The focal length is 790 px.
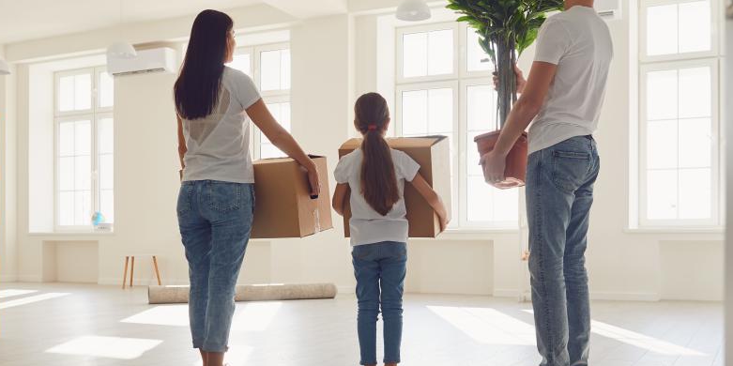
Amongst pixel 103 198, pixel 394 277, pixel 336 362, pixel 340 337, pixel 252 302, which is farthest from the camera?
pixel 103 198

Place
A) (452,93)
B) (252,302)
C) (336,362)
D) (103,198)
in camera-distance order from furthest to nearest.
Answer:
(103,198)
(452,93)
(252,302)
(336,362)

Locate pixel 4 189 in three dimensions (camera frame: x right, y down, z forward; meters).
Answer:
(-4.90, 0.08, 10.70)

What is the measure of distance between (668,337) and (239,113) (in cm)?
295

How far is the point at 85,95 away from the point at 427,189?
9106 mm

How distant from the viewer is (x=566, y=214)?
256cm

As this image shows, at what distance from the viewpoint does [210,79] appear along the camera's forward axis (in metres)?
2.83

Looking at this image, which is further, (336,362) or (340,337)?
(340,337)

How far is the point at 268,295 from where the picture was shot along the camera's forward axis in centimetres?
711

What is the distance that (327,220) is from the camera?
3144 mm

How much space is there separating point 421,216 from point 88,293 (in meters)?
6.42

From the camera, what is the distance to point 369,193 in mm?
2786

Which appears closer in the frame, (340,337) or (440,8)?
(340,337)

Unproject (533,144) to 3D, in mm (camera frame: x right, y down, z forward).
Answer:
(558, -127, 2618)

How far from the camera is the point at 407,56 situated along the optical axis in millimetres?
8625

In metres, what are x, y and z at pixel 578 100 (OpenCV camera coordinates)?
(0.69, -0.27, 2.56)

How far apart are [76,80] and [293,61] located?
13.2 ft

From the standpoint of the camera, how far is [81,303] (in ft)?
23.5

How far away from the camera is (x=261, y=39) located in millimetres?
9376

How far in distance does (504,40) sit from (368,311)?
1130 millimetres

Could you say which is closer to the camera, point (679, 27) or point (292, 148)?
point (292, 148)

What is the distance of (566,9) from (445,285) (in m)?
5.65

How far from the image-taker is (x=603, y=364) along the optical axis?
138 inches
